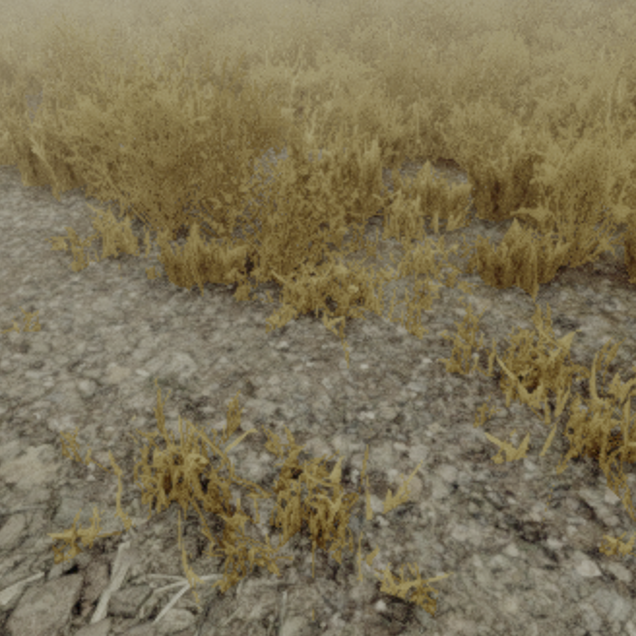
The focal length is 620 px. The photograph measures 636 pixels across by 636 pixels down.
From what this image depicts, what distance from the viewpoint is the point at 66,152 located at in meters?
3.29

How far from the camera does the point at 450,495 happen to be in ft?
5.78

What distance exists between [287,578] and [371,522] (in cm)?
26

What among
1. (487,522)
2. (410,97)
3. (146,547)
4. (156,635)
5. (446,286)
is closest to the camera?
(156,635)

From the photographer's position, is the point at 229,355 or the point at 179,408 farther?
the point at 229,355

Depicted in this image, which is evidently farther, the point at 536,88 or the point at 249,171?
the point at 536,88

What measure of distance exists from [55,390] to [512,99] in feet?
15.3

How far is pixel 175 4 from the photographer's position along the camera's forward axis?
26.3 ft

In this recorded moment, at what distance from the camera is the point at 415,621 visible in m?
1.48

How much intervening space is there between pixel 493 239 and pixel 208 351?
5.03 feet

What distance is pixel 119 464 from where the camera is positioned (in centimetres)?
179

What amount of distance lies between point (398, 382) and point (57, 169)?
232 centimetres

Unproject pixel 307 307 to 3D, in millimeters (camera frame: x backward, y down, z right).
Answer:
(-2396, -54, -48)

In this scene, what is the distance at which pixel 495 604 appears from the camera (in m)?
1.53

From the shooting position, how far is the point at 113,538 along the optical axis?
1.59m

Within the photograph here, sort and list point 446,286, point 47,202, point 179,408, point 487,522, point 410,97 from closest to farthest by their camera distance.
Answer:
point 487,522 → point 179,408 → point 446,286 → point 47,202 → point 410,97

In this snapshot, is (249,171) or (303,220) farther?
(249,171)

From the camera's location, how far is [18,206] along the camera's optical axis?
125 inches

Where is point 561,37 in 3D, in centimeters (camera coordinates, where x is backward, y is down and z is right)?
(-609, -282, 242)

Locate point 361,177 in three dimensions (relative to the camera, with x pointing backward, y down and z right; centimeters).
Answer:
(-301, -70, 21)

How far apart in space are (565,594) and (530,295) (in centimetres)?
130

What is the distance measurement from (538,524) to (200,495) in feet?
2.79

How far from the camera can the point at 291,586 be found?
1.52 meters
